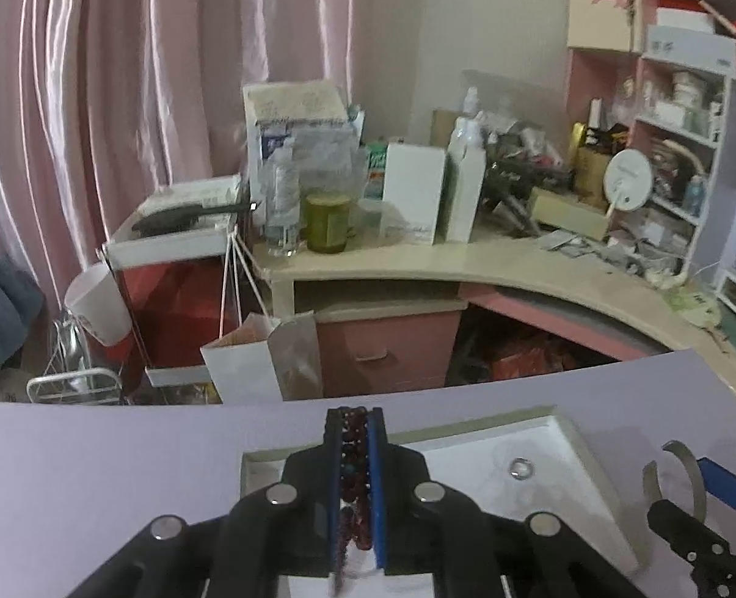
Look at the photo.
* **point x=391, y=213 range from camera:** 706 mm
* **camera-to-point x=272, y=522 distance:** 60 mm
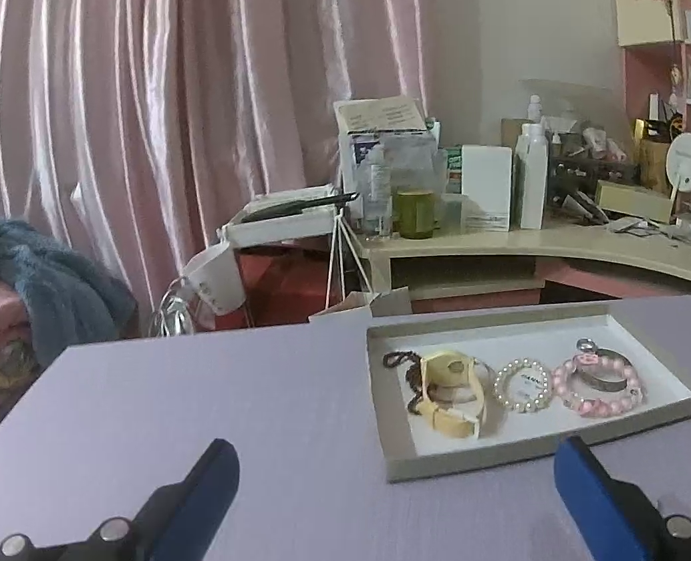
* **point x=659, y=333 range from camera:** 391 mm
* **camera-to-point x=603, y=119 distance:** 1034 mm
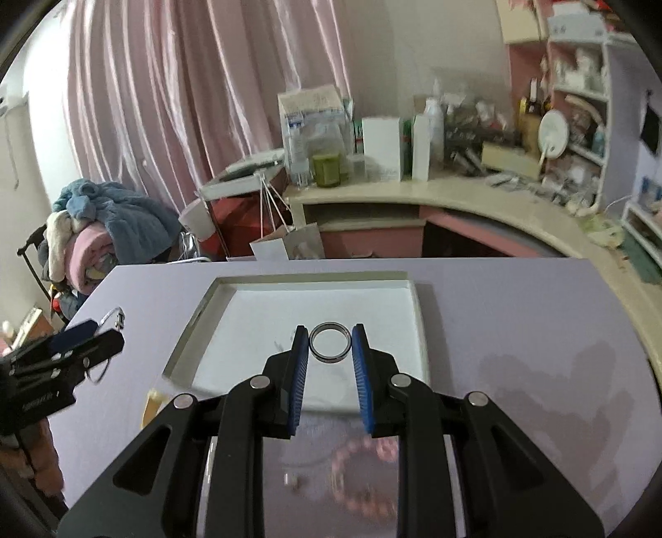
* **point x=189, y=375 range from camera:** 268 mm
* **camera-to-point x=341, y=436 distance:** 202 mm
